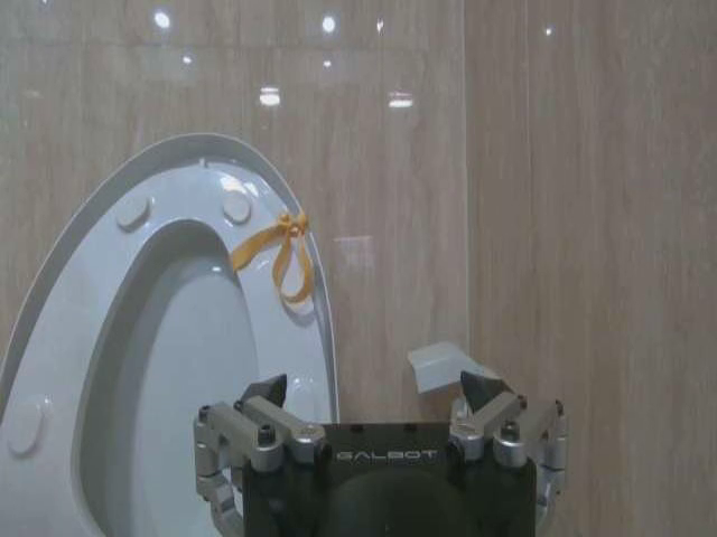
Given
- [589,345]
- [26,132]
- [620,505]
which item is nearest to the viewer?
[620,505]

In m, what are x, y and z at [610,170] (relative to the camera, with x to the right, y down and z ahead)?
(0.266, -0.082, 0.379)

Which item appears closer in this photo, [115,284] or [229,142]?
[115,284]

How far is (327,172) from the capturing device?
2.507 feet

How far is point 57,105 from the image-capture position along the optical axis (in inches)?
29.30

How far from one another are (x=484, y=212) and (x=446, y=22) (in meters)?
0.353

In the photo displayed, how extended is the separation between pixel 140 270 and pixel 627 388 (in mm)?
555

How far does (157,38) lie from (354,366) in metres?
0.674

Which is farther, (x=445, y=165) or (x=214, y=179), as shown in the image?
(x=445, y=165)

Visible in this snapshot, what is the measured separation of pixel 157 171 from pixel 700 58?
0.581 m

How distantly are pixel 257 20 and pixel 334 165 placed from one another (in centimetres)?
29.3

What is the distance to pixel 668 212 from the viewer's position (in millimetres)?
314

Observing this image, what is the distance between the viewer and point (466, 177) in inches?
30.90

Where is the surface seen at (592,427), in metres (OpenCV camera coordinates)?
(0.264, 0.133, 0.404)

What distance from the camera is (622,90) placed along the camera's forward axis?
0.363 meters

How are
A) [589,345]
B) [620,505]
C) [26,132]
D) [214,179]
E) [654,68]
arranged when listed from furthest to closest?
[26,132]
[214,179]
[589,345]
[620,505]
[654,68]

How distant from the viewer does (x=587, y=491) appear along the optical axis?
41.3cm

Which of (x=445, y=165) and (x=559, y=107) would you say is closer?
(x=559, y=107)

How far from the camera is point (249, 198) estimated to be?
0.454 m

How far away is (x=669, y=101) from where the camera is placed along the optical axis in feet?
1.027

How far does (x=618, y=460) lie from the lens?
365 mm

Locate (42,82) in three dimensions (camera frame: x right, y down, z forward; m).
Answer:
(-0.668, -0.300, 0.746)

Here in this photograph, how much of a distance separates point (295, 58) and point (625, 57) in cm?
61.3
